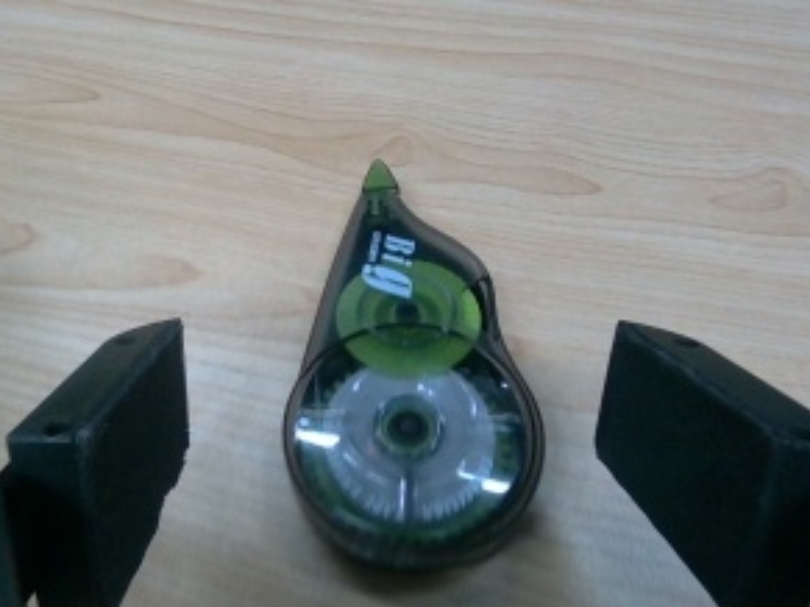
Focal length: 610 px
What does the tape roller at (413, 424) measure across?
Something like 4.8 centimeters.

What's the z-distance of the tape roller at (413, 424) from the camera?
The depth is 11.5 centimeters.

